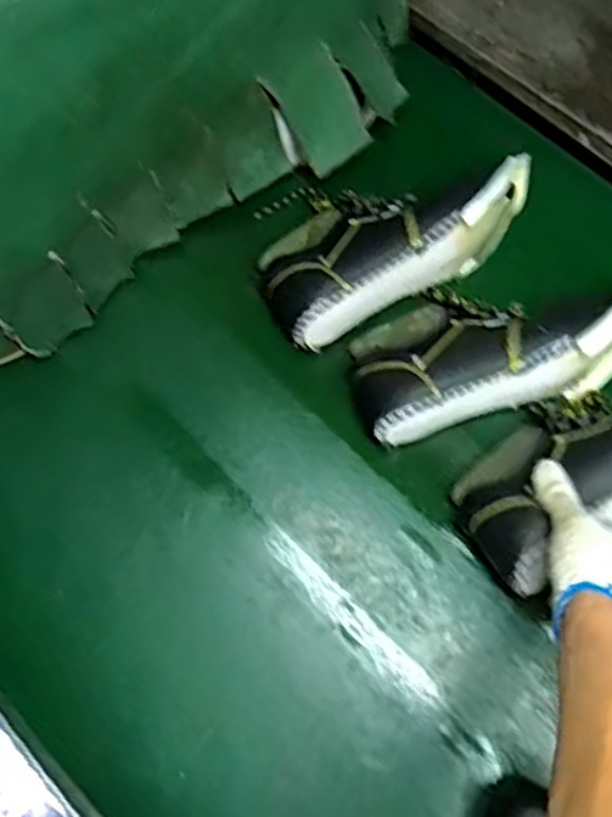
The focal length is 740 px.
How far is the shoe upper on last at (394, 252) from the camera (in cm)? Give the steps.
Endpoints: (265, 306), (531, 171)
True span ≈ 30.0 cm
Span in pixels = √((531 - 265)² + (306 - 171)²) = 298 px
Distance = focal length × true span / span in pixels = 740 × 30.0 / 298 = 74.5 cm
